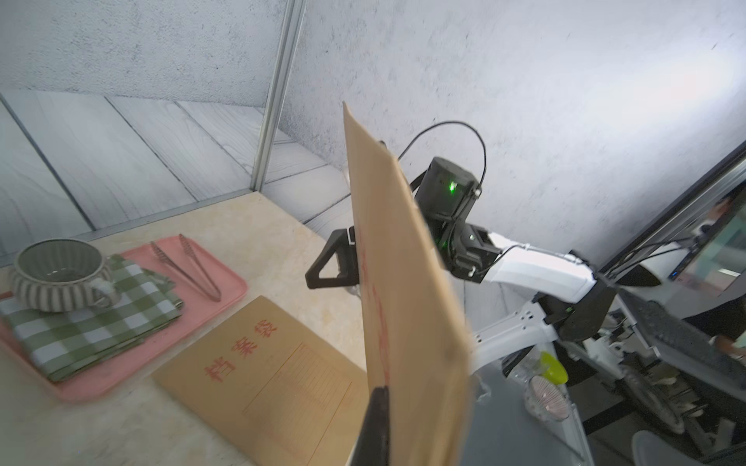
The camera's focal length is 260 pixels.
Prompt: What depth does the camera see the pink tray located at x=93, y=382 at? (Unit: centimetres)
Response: 37.1 centimetres.

